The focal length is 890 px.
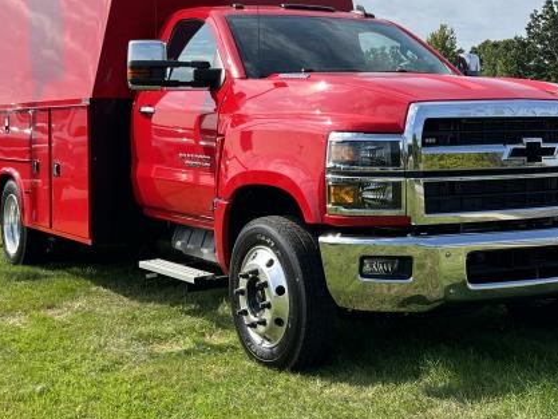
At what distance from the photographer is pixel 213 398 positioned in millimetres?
4311

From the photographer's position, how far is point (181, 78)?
19.1 ft

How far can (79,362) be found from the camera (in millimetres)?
4990

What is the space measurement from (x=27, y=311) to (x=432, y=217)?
3.34 meters

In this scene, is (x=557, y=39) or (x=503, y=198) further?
(x=557, y=39)

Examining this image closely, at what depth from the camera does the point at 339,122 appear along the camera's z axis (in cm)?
439

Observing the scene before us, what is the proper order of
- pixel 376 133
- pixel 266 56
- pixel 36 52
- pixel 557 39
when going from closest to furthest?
pixel 376 133
pixel 266 56
pixel 36 52
pixel 557 39

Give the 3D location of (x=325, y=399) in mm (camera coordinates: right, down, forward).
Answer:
(224, 902, 4265)

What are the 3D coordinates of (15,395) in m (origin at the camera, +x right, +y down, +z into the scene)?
(-1.28, 0.90, 4.42)

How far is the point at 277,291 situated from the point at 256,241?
1.03 feet

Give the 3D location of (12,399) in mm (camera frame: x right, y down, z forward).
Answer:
(-1281, 913, 4374)

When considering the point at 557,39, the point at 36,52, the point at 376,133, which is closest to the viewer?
the point at 376,133

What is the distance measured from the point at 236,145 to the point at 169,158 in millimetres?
985

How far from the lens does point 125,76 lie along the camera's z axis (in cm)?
663

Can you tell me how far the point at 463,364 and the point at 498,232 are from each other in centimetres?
73

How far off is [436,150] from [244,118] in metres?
1.29

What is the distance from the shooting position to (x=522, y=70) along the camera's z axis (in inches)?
2985

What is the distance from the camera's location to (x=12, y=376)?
186 inches

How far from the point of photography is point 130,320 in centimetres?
599

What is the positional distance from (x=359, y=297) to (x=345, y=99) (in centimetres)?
100

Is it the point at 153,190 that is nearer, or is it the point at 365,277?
the point at 365,277

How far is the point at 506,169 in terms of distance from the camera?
4.48 meters

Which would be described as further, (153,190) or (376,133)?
(153,190)
